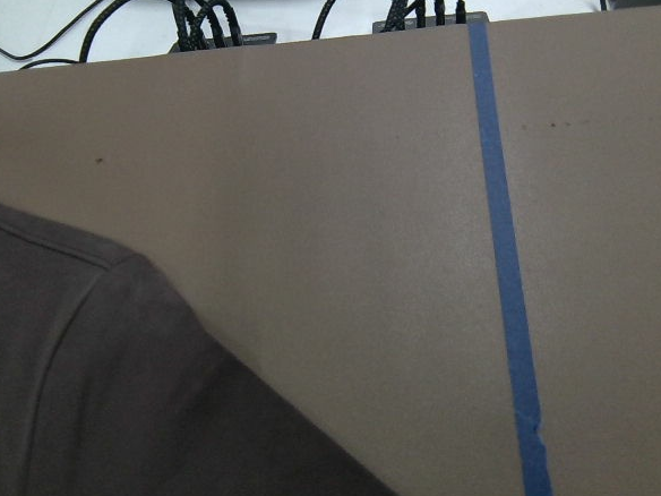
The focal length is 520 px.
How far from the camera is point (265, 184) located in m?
0.274

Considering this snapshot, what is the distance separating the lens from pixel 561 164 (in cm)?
25.6

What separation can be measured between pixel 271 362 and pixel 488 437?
0.094 meters

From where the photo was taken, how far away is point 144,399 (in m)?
0.229

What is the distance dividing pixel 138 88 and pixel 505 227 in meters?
0.229

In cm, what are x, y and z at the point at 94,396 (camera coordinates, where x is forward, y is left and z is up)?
(23.2, 10.4, -6.6)

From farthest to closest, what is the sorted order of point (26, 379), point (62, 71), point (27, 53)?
point (27, 53)
point (62, 71)
point (26, 379)

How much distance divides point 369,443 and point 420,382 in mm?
32

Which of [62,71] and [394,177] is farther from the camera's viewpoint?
[62,71]

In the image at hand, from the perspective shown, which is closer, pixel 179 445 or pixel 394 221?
pixel 179 445

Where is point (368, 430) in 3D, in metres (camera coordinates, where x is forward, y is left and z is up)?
(0.211, -0.015, -0.074)

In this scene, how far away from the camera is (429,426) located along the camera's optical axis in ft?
0.685

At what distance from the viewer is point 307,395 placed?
0.221 m

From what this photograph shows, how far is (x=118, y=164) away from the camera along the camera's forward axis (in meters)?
0.293

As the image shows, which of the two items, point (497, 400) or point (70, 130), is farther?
point (70, 130)

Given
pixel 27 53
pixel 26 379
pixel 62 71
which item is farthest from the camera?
pixel 27 53

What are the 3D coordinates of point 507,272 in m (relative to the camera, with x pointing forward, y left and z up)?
(0.234, -0.079, -0.011)

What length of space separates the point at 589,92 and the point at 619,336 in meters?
0.133

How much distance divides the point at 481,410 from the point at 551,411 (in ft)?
0.088

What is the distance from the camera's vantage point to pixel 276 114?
29.4cm

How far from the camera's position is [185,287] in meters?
0.253

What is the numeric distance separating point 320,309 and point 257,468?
7.1 cm

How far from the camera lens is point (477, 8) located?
0.455 meters
